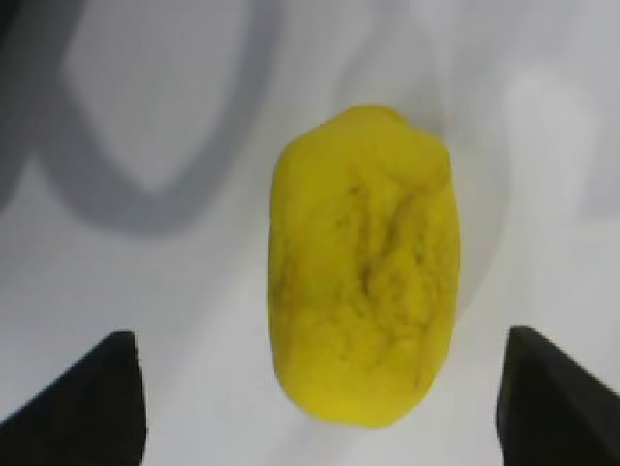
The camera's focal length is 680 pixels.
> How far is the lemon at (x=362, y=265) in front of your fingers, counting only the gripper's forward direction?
2.1cm
